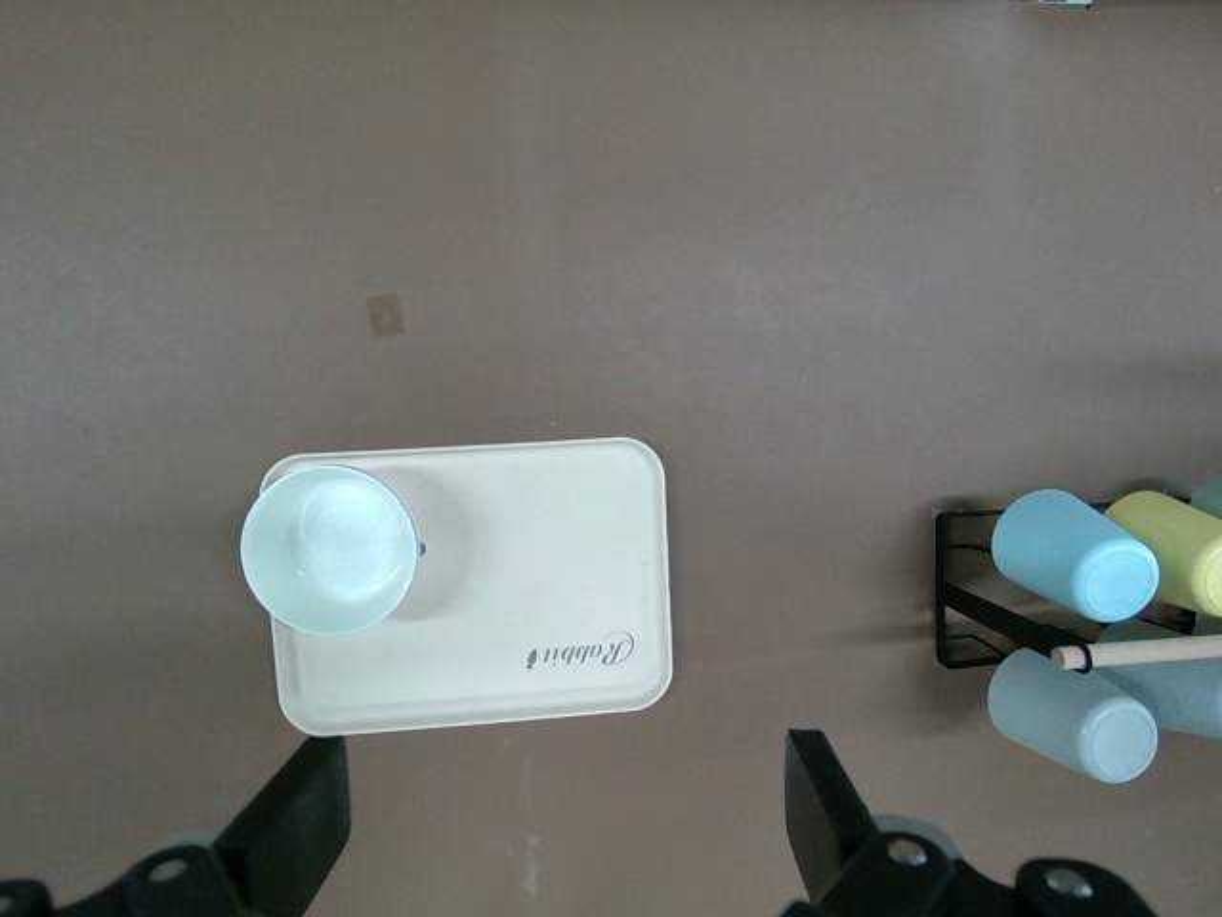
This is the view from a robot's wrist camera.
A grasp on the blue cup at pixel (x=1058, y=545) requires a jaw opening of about 6.4cm.
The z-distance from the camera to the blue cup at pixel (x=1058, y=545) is 48.6cm.
